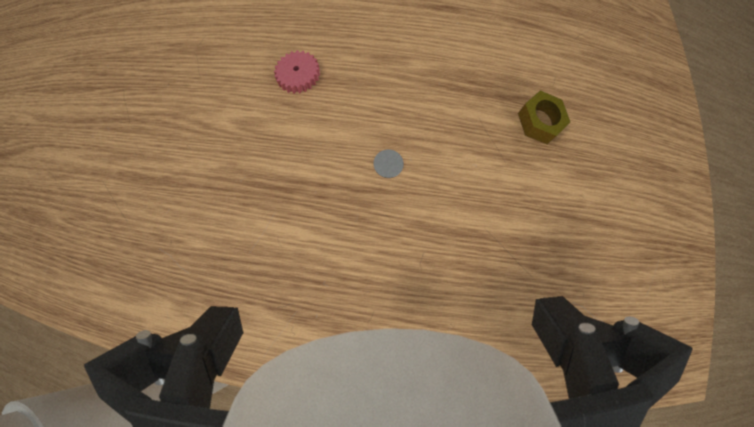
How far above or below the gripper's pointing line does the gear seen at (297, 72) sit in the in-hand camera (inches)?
3.3 inches up
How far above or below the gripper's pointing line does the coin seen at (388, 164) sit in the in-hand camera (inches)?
0.3 inches up
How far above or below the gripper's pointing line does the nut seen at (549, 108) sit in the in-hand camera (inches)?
2.3 inches up
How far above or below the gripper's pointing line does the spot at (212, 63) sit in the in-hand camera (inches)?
4.0 inches up
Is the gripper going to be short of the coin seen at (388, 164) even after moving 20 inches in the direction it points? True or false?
false
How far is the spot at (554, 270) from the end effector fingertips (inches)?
9.2 inches
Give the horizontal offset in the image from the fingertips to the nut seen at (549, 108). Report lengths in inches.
5.9 inches to the right
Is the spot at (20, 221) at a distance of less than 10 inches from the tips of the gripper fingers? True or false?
false
